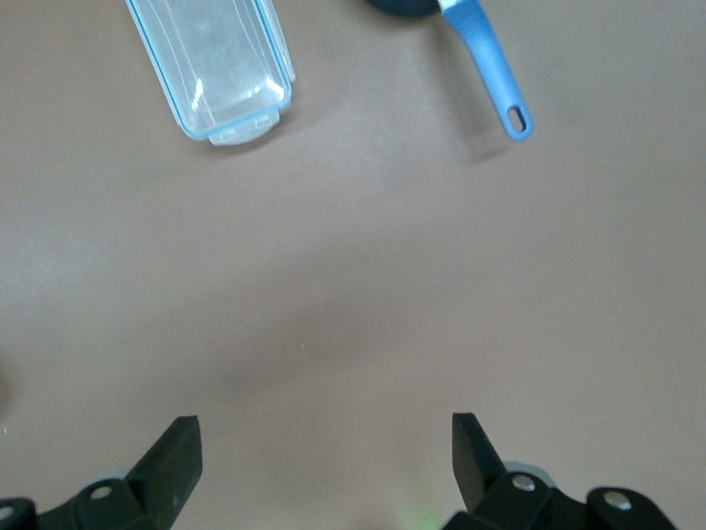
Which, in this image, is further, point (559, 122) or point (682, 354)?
point (682, 354)

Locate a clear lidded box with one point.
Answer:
(215, 66)

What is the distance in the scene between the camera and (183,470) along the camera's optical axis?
5.29 inches

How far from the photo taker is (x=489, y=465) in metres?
0.114

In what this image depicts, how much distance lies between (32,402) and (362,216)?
534 mm

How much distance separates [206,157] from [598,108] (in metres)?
0.501

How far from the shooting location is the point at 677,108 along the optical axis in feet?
1.764

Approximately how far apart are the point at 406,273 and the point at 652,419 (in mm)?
427

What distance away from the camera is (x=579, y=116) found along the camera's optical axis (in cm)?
53.8

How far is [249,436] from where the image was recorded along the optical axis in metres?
0.614

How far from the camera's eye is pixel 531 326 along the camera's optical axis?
59.0 centimetres

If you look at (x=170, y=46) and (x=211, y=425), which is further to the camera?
(x=211, y=425)

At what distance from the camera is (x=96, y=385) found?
59.7cm

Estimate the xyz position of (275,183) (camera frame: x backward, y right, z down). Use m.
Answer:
(-0.549, -0.104, -0.107)

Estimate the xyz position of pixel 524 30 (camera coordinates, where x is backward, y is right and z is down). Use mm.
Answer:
(-518, 207, -289)

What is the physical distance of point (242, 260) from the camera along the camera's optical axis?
567mm

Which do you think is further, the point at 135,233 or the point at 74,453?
the point at 74,453

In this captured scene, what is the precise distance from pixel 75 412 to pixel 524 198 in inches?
27.17
